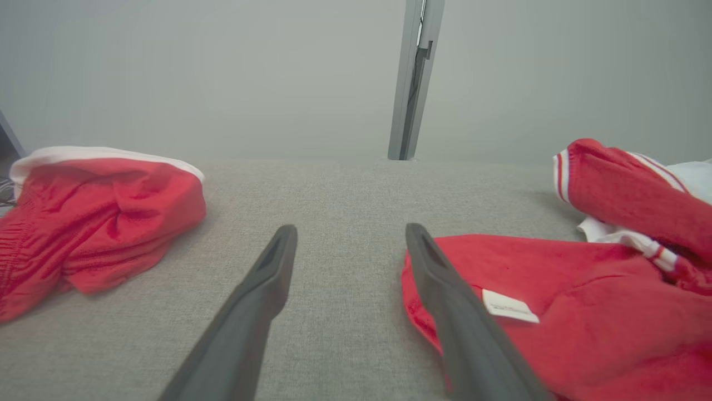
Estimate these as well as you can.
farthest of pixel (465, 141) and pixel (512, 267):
Pixel (465, 141)
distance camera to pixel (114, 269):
18 cm
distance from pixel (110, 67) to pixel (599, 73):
102 cm
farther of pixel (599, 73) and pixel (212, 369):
Pixel (599, 73)
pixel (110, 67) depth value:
52 cm
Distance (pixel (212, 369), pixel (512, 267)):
19 cm
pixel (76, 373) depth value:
14 cm
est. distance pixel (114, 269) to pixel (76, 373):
6 cm
